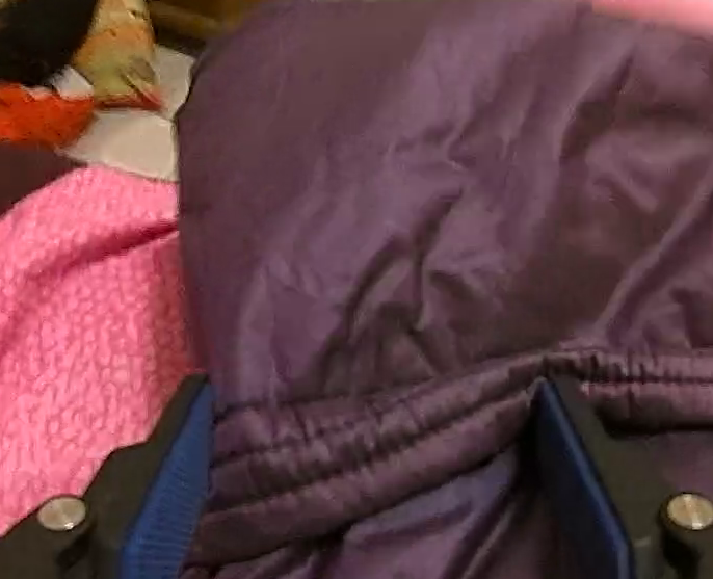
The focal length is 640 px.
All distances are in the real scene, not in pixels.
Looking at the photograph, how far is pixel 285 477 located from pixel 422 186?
63 mm

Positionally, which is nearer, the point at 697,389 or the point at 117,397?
the point at 697,389

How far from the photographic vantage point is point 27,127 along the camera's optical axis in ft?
3.709

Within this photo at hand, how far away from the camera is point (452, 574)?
0.096 meters

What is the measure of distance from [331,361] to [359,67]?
0.247 feet

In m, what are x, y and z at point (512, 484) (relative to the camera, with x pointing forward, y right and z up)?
(0.106, 0.027, -0.035)

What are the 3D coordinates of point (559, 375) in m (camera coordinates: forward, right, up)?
(0.109, 0.036, -0.016)

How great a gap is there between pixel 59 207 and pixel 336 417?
181 millimetres

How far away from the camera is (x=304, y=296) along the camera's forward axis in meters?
0.116

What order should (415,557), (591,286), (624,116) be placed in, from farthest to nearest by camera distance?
(624,116) → (591,286) → (415,557)

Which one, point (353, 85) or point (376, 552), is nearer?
point (376, 552)

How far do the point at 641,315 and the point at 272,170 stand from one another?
0.082 meters

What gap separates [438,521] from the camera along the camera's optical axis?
0.334 ft

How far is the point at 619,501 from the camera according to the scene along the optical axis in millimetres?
75

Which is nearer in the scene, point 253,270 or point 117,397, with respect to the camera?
point 253,270

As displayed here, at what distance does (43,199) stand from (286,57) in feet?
0.464

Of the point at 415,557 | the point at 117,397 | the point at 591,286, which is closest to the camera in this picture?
the point at 415,557

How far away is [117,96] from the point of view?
128.8 centimetres

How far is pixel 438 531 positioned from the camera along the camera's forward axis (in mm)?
101

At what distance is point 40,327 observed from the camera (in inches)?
8.14

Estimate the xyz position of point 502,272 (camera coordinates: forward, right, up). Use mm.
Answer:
(119, 28, 3)

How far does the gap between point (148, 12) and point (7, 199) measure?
1.422m

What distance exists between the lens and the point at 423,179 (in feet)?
0.422
